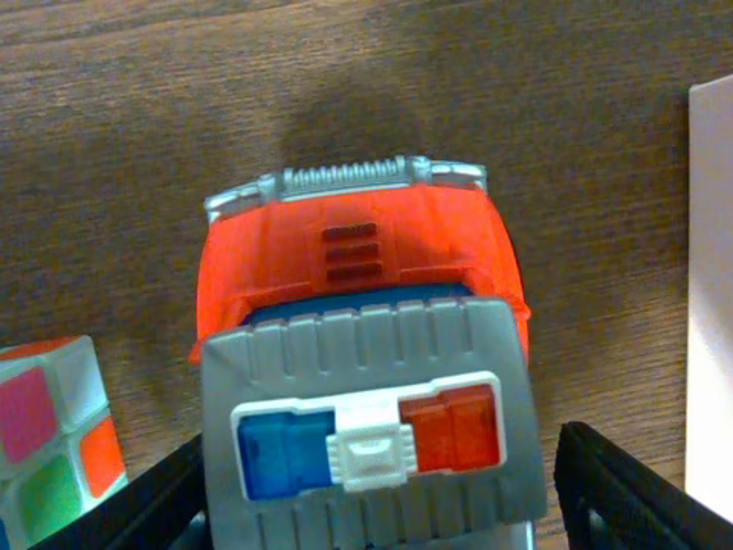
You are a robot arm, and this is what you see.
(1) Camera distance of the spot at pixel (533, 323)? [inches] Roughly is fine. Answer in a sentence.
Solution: That's 5 inches.
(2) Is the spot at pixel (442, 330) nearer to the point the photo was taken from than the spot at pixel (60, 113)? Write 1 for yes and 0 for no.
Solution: 1
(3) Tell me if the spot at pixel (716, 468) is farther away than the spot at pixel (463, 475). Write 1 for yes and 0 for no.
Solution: 1
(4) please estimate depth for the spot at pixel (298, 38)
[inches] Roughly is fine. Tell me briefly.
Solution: Looks like 5 inches.
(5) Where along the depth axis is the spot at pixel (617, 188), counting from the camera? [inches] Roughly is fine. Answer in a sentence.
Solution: The camera is 5 inches from the spot at pixel (617, 188).
